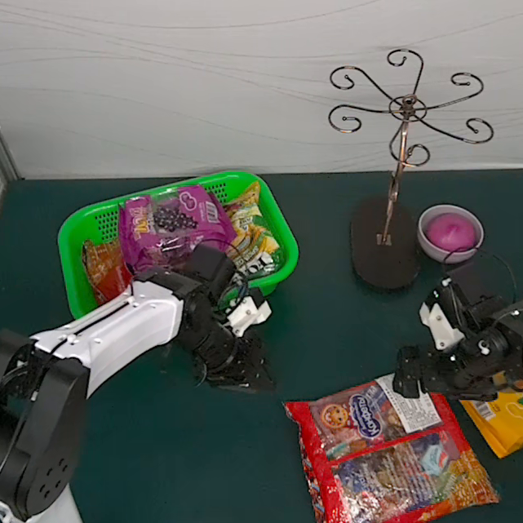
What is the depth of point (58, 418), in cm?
46.8
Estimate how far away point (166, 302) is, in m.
0.641
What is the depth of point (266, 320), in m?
0.868
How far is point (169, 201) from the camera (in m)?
1.062
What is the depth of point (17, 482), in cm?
46.4
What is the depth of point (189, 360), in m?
0.765
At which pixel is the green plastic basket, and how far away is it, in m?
(105, 224), 1.079 m
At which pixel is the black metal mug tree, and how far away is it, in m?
(387, 240), 1.109 m
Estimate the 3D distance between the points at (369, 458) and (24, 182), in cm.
89.5
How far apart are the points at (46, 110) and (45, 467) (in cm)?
83.2
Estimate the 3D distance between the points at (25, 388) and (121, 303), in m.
0.121
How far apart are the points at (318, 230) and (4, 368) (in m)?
0.634
